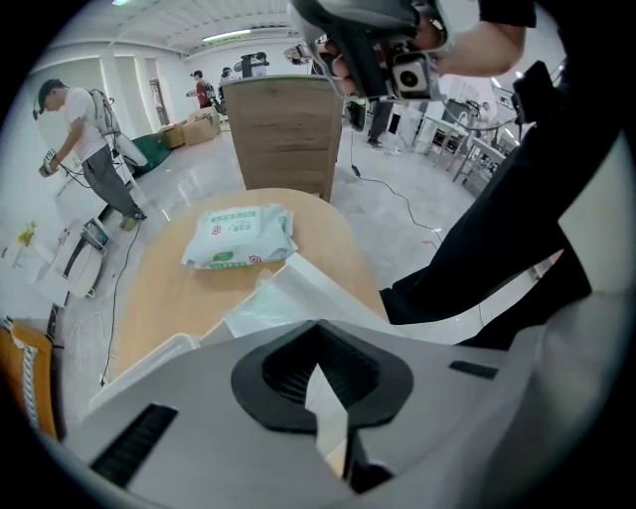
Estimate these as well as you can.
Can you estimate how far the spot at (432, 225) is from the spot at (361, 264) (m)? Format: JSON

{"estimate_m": 1.259}

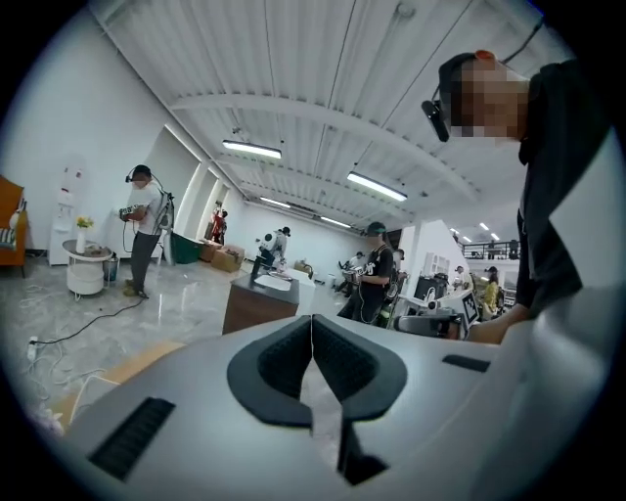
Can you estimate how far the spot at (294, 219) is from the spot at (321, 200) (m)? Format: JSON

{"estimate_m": 1.132}

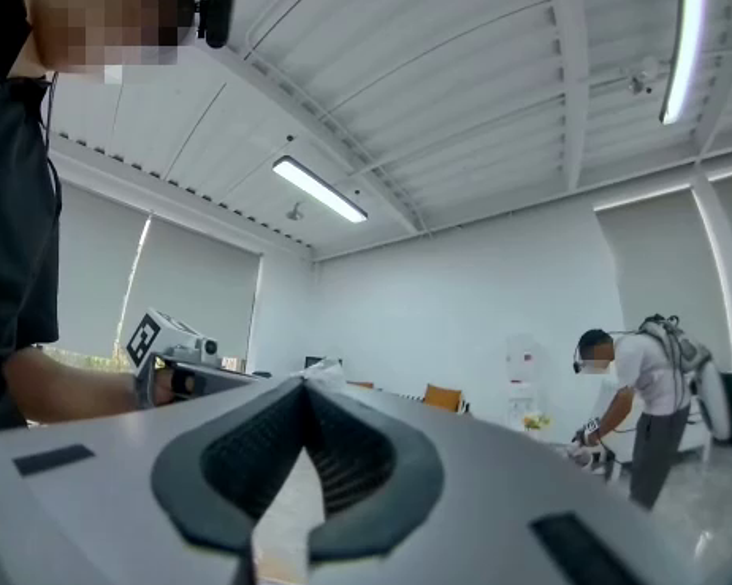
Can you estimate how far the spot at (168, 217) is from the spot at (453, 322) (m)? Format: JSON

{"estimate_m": 3.768}

